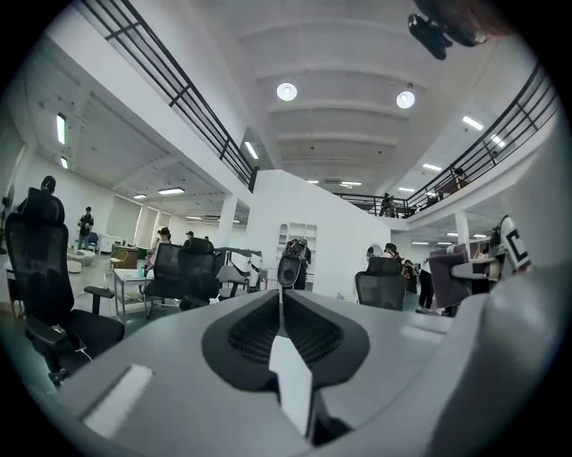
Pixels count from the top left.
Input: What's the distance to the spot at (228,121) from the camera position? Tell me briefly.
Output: 2.88 meters from the camera.
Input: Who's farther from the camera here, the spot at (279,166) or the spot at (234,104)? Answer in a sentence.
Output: My answer is the spot at (279,166).
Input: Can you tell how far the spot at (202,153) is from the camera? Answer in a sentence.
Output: The spot at (202,153) sits about 2.04 meters away.
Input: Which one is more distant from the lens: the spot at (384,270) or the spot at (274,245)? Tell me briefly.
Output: The spot at (274,245), I'd say.
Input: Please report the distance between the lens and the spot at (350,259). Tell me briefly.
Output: 3.07 meters from the camera.
